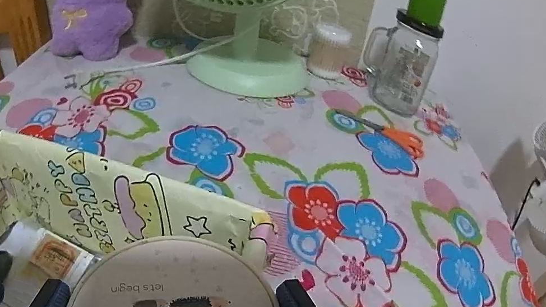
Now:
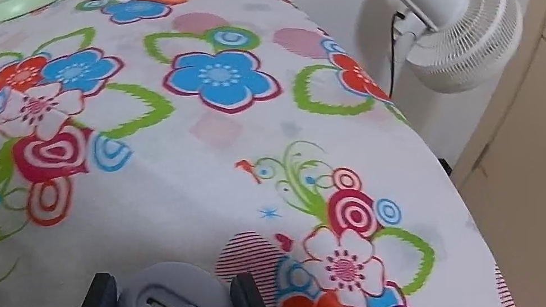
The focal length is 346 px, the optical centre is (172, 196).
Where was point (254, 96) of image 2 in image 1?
[484, 301]
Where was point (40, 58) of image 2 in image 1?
[326, 191]
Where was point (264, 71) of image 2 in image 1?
[486, 274]
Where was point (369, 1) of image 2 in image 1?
[512, 149]
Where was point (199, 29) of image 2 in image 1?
[444, 206]
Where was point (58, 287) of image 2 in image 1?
out of view
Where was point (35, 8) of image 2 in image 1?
[279, 94]
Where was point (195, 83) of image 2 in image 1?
[455, 280]
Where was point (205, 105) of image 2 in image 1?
[462, 306]
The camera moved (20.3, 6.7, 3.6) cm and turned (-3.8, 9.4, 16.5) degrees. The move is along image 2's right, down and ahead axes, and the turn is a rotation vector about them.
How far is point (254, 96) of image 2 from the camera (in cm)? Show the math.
Match in image 1: (484, 301)
Lens distortion: too large to triangulate
Depth ≈ 21.6 cm
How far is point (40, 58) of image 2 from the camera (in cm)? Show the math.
Match in image 1: (326, 191)
Lens distortion: too large to triangulate
Depth ≈ 27.7 cm
